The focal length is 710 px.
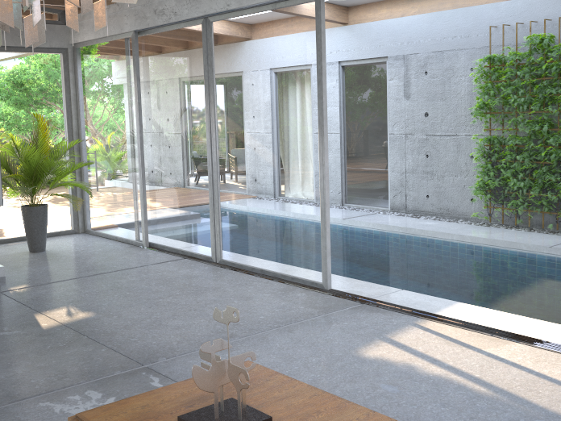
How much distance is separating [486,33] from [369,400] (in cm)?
703

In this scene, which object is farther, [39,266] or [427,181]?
[427,181]

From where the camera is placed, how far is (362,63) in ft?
38.3

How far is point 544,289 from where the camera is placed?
675 cm

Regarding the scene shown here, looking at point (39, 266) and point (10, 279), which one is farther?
point (39, 266)

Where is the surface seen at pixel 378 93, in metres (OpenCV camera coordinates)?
(1.59, -1.89, 11.55)

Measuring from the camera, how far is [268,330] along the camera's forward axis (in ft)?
18.5

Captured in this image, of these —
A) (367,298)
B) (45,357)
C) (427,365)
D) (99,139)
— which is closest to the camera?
(427,365)

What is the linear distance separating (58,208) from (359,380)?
23.0 feet

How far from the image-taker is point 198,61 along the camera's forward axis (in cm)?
798

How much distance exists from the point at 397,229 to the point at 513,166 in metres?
1.82

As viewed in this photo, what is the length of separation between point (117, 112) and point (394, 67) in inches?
173

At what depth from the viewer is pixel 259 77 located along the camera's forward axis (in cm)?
718

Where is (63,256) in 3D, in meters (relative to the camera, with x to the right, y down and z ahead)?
(-2.68, 0.56, 8.85)

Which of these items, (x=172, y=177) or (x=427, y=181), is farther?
(x=427, y=181)

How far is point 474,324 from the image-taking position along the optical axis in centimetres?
553

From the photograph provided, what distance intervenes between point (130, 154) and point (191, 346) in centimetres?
451

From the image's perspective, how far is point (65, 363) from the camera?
16.4ft

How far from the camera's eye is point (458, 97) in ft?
33.7

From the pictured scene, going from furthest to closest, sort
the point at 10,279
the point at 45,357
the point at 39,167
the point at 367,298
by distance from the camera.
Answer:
the point at 39,167, the point at 10,279, the point at 367,298, the point at 45,357

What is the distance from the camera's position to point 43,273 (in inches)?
312

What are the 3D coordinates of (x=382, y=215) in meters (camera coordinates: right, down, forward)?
(1.60, 0.08, 11.18)

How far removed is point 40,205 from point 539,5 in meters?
6.94
